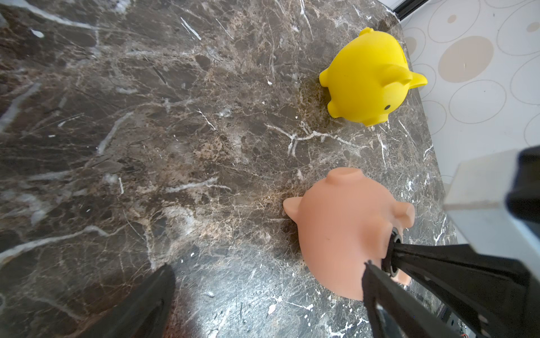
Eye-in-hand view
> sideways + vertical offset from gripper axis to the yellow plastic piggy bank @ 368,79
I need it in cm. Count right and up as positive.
13.2, 7.5
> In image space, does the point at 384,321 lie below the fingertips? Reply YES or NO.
YES
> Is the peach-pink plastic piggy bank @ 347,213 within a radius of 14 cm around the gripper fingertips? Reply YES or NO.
YES
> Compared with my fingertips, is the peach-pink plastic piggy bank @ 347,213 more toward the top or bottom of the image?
top
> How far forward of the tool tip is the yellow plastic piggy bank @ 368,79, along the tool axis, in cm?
20.5
